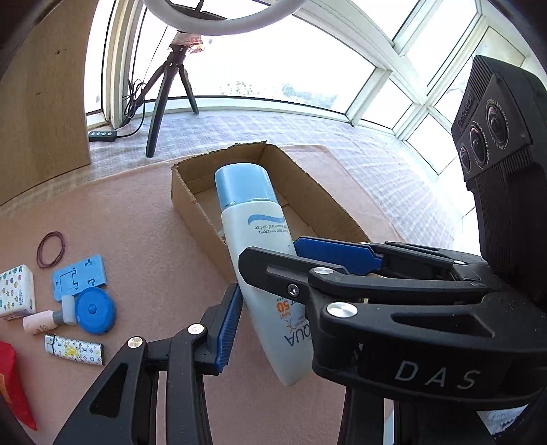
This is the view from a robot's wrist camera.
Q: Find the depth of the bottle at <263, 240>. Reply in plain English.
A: Approximately 0.111 m.
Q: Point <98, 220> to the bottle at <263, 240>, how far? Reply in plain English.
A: It's about 0.239 m.
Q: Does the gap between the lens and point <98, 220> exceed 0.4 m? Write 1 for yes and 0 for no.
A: 0
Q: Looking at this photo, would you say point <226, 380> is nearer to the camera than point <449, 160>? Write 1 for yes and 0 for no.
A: 1
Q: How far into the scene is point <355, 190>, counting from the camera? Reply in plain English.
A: Looks like 0.458 m.
